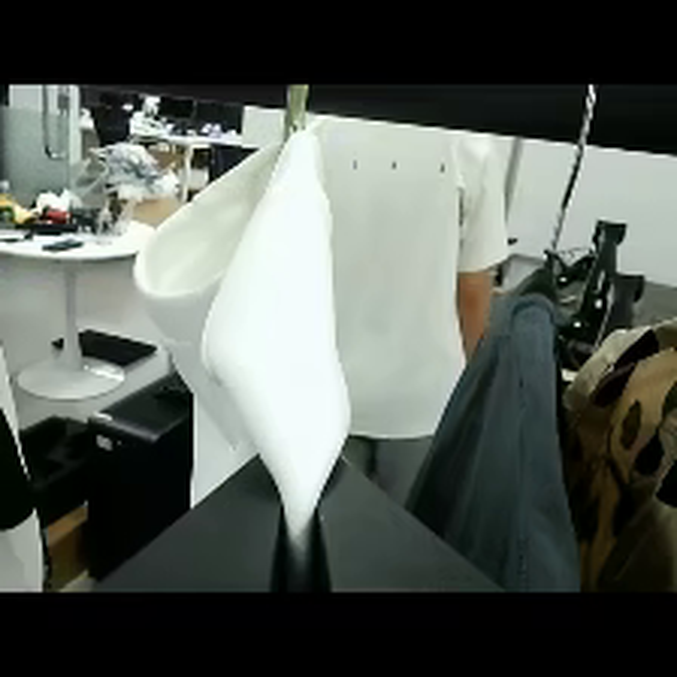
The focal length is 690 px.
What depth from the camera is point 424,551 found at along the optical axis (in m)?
0.122

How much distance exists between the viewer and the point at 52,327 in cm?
398.6

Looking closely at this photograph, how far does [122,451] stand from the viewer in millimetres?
2362
